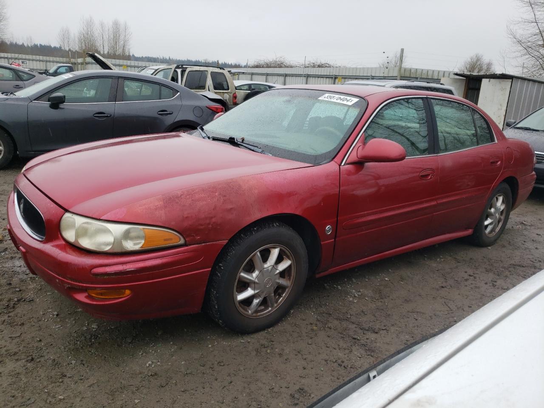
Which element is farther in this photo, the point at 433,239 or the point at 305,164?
the point at 433,239

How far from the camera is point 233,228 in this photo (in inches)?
92.4

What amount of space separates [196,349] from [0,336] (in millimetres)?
1137

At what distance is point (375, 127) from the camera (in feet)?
10.2

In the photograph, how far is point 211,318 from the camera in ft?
8.78

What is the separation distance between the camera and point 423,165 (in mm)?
3332

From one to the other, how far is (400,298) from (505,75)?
11.2 m

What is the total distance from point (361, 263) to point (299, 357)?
101cm

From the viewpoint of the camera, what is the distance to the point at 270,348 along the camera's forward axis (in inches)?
100

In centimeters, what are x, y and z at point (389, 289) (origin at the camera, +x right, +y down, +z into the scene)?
(92, 67, 339)

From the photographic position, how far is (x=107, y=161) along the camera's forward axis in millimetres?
2723

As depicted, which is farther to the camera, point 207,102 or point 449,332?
point 207,102

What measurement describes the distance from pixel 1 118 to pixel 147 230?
16.0ft

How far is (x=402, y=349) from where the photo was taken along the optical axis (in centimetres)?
155

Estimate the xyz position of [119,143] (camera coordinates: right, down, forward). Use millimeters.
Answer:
(-1140, -449, 3229)

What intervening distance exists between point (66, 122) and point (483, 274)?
17.8ft

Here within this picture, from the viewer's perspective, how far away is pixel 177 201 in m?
2.21

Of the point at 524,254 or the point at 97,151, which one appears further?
the point at 524,254

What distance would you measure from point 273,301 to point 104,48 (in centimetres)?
5496

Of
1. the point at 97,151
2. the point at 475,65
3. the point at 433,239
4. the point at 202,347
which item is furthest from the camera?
the point at 475,65

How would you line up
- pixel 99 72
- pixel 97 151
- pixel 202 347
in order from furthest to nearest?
pixel 99 72 → pixel 97 151 → pixel 202 347

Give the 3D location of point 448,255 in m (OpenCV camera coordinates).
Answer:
(1.71, 0.49, 4.18)

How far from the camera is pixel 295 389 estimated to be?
7.34ft
